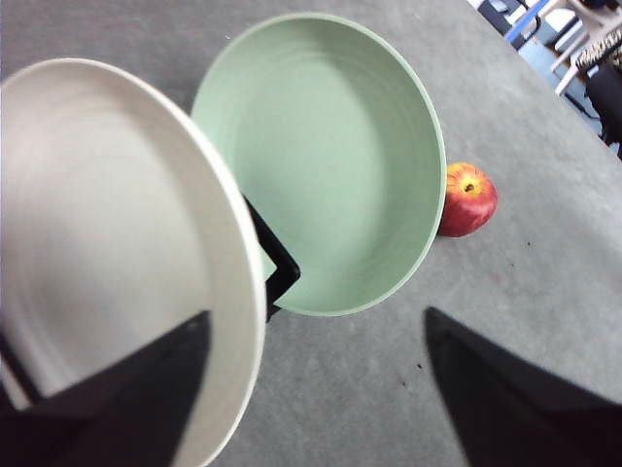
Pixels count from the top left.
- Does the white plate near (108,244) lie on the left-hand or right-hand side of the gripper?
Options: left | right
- left
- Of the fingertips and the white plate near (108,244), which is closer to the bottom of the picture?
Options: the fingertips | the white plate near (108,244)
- the fingertips
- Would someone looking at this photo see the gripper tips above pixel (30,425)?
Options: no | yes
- yes
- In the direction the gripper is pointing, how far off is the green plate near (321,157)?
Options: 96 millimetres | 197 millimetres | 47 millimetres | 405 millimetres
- 197 millimetres
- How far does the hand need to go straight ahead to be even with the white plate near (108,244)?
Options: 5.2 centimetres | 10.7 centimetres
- 10.7 centimetres
